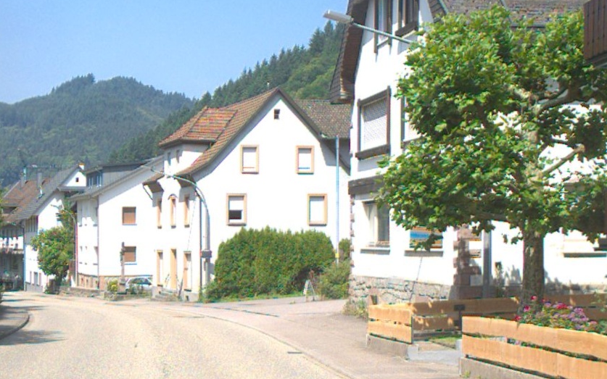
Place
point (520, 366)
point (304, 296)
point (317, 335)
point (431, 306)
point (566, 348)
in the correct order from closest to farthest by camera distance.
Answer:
1. point (566, 348)
2. point (520, 366)
3. point (431, 306)
4. point (317, 335)
5. point (304, 296)

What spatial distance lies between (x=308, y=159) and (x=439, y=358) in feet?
161

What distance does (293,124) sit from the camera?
6981cm

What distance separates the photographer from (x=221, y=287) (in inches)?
2483

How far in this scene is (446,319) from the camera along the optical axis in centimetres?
2552

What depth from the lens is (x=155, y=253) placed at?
7702 centimetres

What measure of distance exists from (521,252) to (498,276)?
31.2 inches

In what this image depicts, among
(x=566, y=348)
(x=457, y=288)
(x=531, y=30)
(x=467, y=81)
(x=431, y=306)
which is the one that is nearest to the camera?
(x=566, y=348)

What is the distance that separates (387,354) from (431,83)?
489 cm

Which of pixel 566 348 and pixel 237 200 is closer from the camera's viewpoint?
pixel 566 348

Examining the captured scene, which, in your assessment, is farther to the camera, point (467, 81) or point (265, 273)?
point (265, 273)

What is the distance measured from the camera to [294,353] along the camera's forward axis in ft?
80.6

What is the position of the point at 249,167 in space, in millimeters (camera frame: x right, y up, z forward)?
(-3153, 1258, 68802)

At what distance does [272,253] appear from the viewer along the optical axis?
209ft

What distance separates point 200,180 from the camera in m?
67.7

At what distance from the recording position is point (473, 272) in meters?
27.7

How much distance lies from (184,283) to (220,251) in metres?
7.77

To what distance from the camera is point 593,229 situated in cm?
2392

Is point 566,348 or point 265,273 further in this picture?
point 265,273

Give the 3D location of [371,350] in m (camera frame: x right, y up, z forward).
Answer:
(1.37, -3.08, 23.60)

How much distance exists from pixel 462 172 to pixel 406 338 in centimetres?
304

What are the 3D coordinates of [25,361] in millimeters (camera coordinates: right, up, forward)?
(-5299, -3131, 21865)

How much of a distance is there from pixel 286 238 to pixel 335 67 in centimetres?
2761
